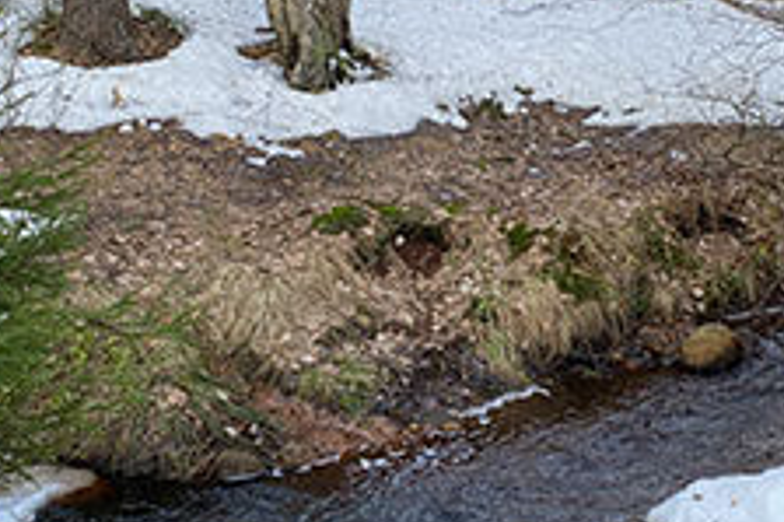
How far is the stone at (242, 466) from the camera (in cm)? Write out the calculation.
Endpoints: (215, 473), (270, 468)
Physical size ≈ 33.1 cm
Size in pixels = sqrt((270 - 215)^2 + (473 - 468)^2) = 55 px
Focal length ≈ 1050 px
Depth = focal length * physical size / size in pixels = 1050 * 33.1 / 55 = 631.9 cm
